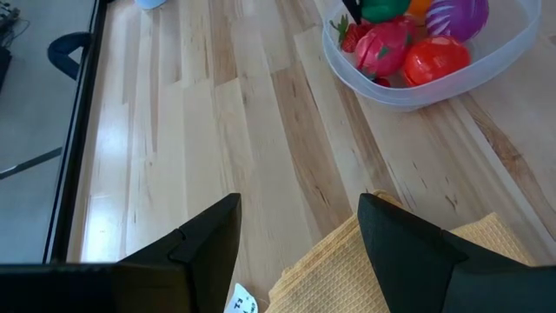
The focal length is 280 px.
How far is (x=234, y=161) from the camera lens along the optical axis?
1.109 feet

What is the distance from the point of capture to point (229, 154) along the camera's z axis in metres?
0.344

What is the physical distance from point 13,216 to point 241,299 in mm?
2223

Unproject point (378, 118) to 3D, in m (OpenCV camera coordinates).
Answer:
(0.104, -0.043, 0.298)

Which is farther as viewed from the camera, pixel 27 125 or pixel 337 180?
pixel 27 125

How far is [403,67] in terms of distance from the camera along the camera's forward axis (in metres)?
0.283

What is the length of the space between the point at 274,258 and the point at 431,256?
0.742ft

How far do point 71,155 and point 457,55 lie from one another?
0.525 metres

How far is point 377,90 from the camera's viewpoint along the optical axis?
0.279m

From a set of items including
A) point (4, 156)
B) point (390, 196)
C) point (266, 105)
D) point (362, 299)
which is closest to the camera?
point (362, 299)

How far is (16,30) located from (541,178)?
4502 millimetres

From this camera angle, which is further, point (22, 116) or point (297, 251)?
point (22, 116)

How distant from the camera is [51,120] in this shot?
208.0 centimetres

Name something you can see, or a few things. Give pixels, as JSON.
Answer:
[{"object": "yellow cloth", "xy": [365, 269]}]

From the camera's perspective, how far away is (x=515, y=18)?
28.9cm

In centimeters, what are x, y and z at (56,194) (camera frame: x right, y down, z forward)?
(-32.7, 5.1, 40.7)

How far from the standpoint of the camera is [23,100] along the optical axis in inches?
93.35

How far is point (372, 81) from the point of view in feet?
0.975
